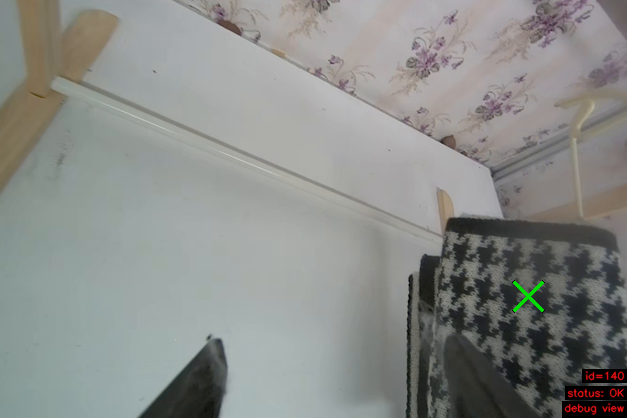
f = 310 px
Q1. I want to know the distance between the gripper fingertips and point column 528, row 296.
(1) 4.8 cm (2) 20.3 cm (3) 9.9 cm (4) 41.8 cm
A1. (2)

